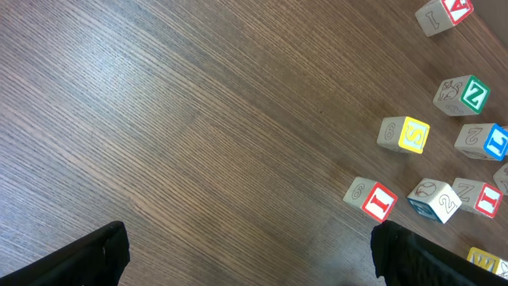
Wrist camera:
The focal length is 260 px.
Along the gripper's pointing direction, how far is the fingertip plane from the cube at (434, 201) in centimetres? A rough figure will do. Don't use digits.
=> thirteen centimetres
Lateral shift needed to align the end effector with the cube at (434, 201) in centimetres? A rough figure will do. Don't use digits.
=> eighteen centimetres right
